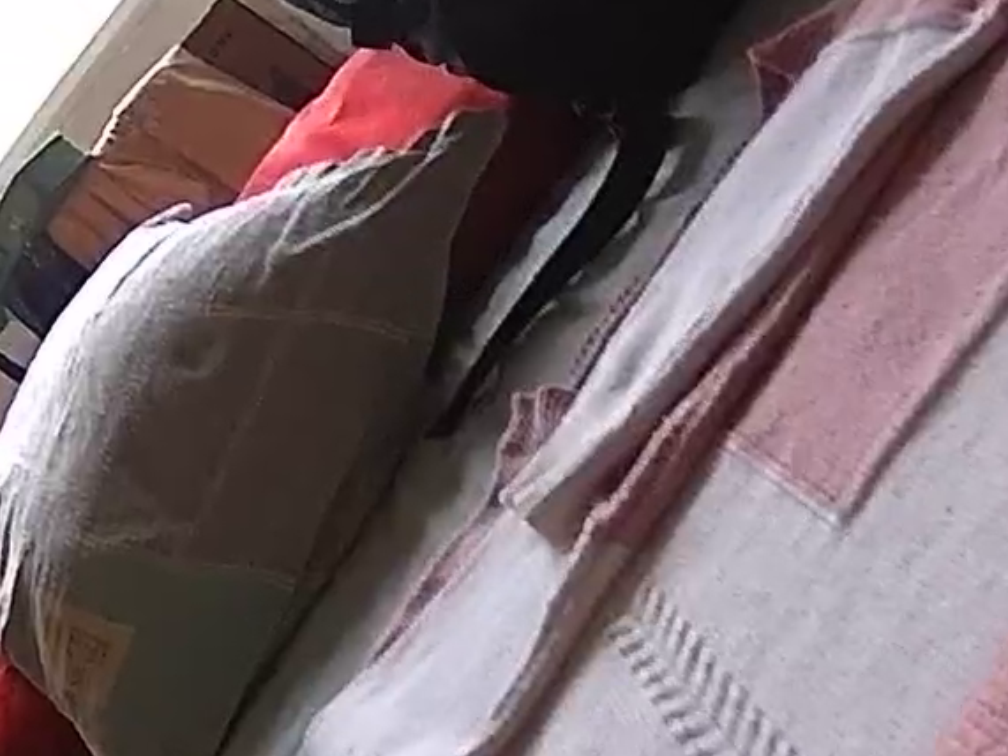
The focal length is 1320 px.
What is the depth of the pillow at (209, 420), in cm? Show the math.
Actual size ≈ 40.2 cm
Opposite edges: (41, 687), (381, 150)
Size in the image = √((381 - 41)² + (687 - 150)²) = 636 px
Distance = focal length · actual size / size in the image = 1320 · 40.2 / 636 = 83.4 cm
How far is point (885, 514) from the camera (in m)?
0.281
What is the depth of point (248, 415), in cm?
75.3
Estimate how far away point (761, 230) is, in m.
0.415
